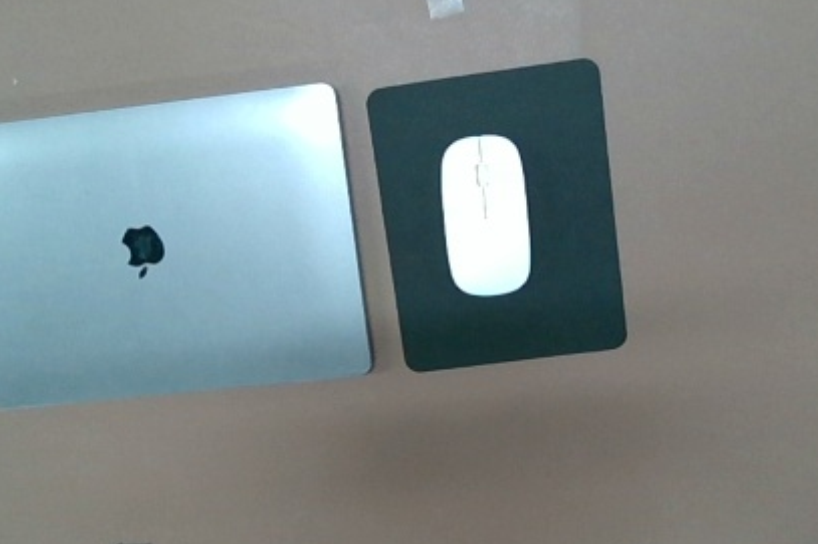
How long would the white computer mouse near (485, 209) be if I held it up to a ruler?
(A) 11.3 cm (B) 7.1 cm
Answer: (A) 11.3 cm
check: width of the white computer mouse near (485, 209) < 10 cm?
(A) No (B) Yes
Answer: (B) Yes
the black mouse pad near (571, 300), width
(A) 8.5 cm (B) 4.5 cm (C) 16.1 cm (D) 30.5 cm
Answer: (C) 16.1 cm
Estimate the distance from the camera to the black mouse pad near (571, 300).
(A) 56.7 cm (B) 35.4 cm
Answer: (A) 56.7 cm
